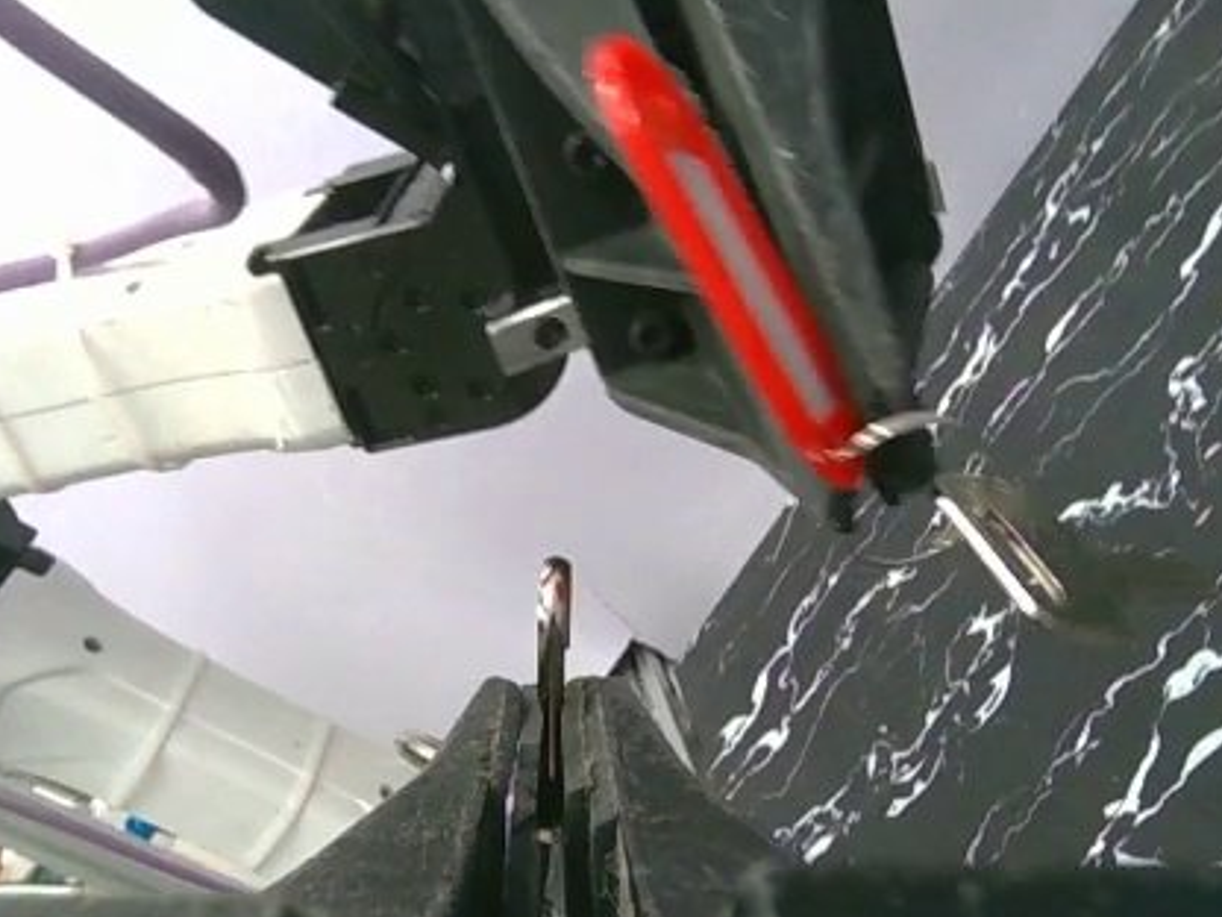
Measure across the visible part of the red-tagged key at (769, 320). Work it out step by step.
True span ≈ 4.9 cm
Endpoints: (606, 39), (862, 481)
Apparent span = sqrt((862 - 606)^2 + (481 - 39)^2) = 511 px
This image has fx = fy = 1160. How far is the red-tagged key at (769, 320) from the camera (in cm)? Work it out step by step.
Depth = focal length * true span / apparent span = 1160 * 4.9 / 511 = 11.1 cm
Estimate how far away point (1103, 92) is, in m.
0.621
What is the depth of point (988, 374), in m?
0.577
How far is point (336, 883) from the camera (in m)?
0.082
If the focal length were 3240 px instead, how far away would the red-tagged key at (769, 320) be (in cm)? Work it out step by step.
Depth = focal length * true span / apparent span = 3240 * 4.9 / 511 = 31.1 cm
